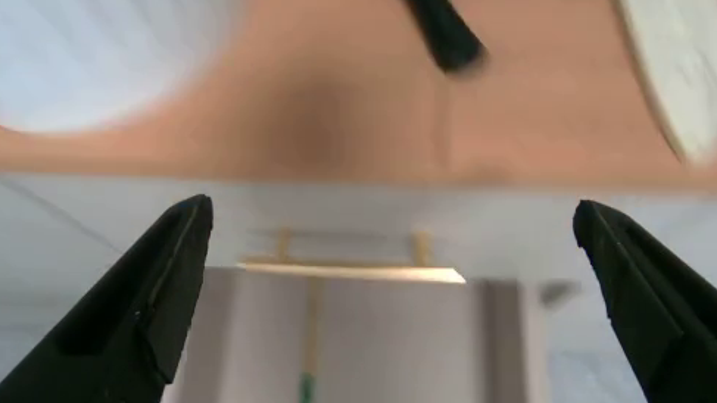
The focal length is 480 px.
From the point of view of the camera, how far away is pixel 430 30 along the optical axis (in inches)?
9.07

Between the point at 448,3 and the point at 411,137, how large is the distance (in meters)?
0.075

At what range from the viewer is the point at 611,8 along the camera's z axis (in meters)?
0.235

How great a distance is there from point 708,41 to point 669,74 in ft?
0.110

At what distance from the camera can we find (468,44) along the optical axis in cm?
22.4

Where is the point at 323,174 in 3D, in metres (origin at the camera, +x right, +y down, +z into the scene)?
(-0.015, -0.011, 0.206)

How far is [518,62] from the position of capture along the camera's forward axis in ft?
0.741

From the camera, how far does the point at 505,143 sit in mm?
207

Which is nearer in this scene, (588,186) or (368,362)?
(588,186)

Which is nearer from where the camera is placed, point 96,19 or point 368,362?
point 96,19

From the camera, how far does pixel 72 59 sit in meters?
0.188

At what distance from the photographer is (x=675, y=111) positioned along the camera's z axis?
0.673 ft

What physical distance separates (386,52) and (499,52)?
0.175 ft

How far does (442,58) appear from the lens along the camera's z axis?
0.224 meters

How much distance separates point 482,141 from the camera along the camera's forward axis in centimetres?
20.8

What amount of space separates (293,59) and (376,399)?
45.4 cm

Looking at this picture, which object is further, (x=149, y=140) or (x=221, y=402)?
(x=221, y=402)

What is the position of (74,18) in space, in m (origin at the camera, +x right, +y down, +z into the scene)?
(-0.104, -0.067, 0.178)

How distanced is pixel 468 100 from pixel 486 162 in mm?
32

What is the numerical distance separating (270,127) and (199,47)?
0.183ft

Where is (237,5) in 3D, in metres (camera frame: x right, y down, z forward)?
(-0.060, -0.098, 0.245)
